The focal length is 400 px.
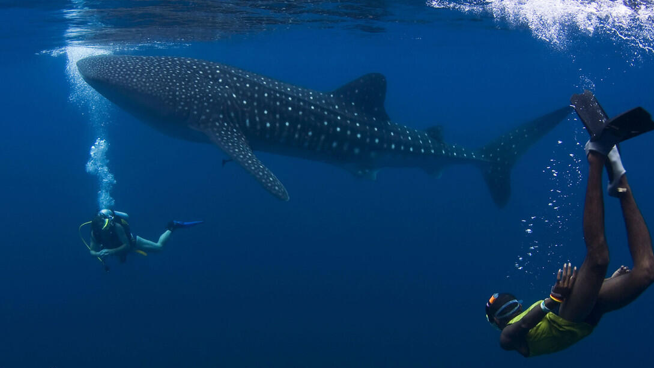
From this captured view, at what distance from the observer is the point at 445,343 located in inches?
541

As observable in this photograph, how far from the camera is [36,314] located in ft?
50.8

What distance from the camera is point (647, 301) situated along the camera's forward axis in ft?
59.8

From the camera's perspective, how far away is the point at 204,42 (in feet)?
104

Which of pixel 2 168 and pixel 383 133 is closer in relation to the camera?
pixel 383 133

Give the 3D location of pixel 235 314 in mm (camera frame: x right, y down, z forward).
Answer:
(-3194, 4555, 14295)

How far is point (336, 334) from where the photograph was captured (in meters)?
13.6

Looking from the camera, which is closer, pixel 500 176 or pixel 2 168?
pixel 500 176

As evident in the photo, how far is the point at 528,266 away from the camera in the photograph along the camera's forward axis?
2367cm

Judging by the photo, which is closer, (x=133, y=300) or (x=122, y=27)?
(x=133, y=300)

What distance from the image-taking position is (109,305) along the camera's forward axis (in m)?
15.2

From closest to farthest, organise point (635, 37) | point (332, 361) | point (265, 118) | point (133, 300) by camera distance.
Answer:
point (265, 118)
point (332, 361)
point (133, 300)
point (635, 37)

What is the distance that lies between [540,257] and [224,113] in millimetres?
29063

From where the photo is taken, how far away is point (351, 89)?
8696 mm

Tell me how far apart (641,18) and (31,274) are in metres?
29.1

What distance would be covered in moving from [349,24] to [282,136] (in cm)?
1759

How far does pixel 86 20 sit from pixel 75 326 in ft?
43.4

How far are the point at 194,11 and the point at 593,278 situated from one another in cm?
1858

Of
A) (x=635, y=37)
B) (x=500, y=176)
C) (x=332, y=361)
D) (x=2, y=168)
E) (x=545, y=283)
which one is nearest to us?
(x=500, y=176)

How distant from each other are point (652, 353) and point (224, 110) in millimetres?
17948

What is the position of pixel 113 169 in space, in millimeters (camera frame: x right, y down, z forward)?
(-16247, -1109, 30869)

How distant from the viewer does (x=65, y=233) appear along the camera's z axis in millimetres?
20624

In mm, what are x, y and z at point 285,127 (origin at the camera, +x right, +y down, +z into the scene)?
(-830, -1134, 8078)
